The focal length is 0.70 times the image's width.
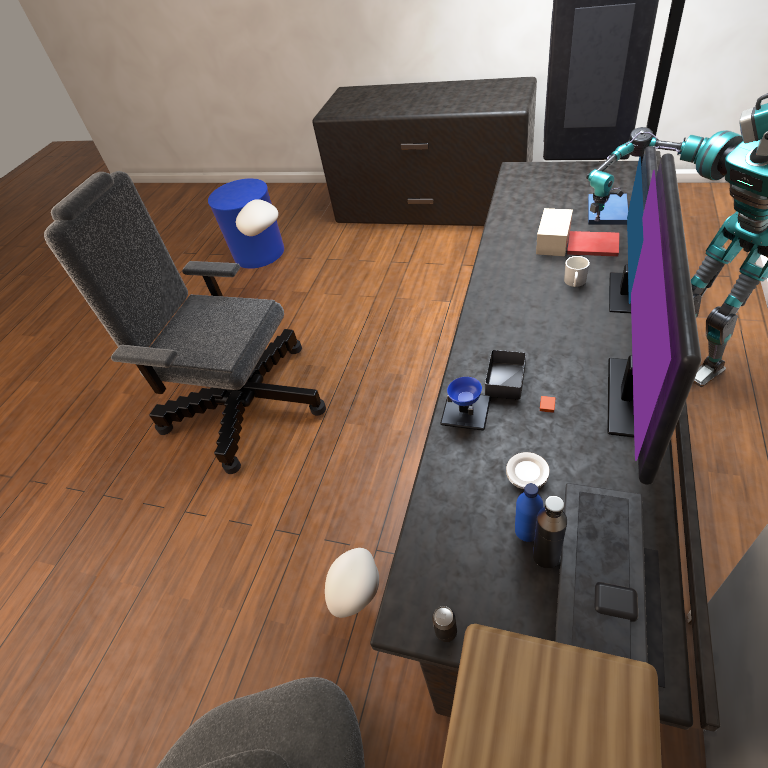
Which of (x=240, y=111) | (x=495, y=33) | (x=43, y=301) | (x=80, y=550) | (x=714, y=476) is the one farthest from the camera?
(x=240, y=111)

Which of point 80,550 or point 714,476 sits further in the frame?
point 80,550

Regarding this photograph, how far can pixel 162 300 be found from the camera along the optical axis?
9.380 ft

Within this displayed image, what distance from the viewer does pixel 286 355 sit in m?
3.52

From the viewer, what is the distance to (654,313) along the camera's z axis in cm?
145.3

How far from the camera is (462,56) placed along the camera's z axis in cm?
404.5

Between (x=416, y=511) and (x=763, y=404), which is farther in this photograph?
(x=763, y=404)

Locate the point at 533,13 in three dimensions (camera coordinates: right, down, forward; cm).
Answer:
(102.0, -252.8, 373.3)

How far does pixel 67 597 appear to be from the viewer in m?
2.59

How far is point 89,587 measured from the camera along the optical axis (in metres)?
2.61

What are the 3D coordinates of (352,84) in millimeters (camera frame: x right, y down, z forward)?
(-254, -2414, 4410)

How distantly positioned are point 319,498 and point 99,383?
185.3 cm

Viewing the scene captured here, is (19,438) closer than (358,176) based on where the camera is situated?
Yes

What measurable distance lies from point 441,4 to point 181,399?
3.24 metres

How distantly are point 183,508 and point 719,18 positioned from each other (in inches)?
173.29

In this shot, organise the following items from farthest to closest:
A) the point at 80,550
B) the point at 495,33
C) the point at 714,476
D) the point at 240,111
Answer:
the point at 240,111
the point at 495,33
the point at 80,550
the point at 714,476

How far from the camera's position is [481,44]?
12.974 ft

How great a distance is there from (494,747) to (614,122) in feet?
9.78

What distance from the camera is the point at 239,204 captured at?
389.8 cm

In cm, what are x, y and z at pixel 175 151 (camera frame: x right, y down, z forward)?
(-203.4, -226.9, 533.9)

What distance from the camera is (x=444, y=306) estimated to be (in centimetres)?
362.2

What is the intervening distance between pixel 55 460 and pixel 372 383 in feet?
6.24

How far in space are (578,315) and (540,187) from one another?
41.60 inches
